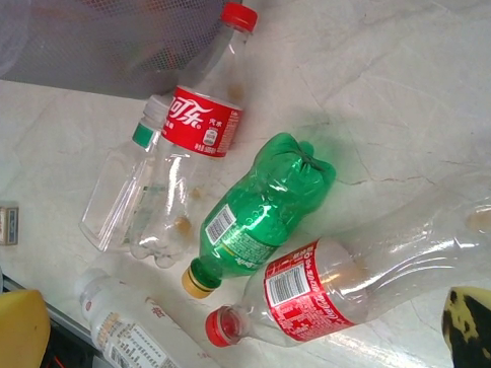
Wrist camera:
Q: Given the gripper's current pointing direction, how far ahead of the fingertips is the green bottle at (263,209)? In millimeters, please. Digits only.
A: 176
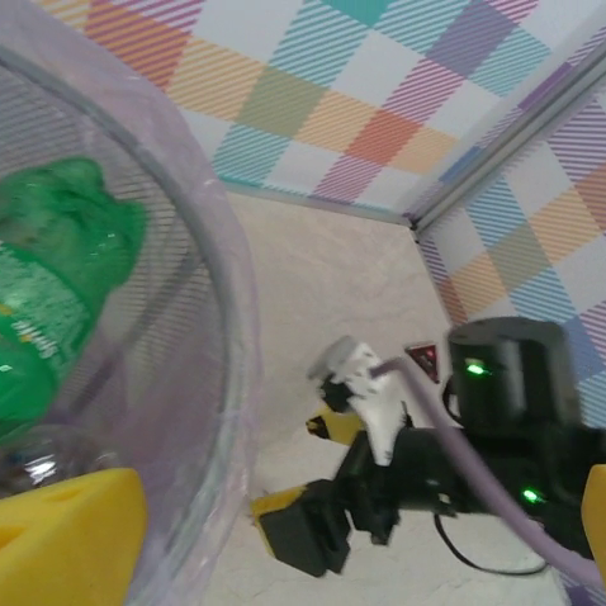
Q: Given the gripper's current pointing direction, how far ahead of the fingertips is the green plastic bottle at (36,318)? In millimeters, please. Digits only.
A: 75
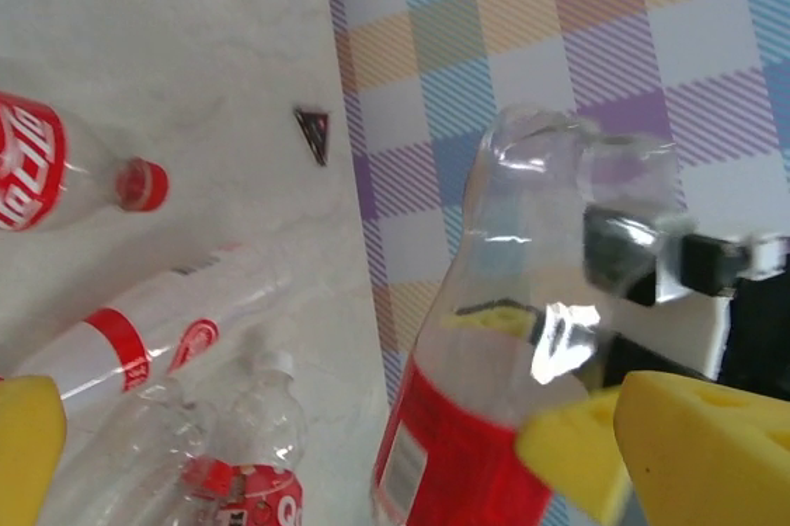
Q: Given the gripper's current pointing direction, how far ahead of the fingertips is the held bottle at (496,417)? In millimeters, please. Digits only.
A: 67
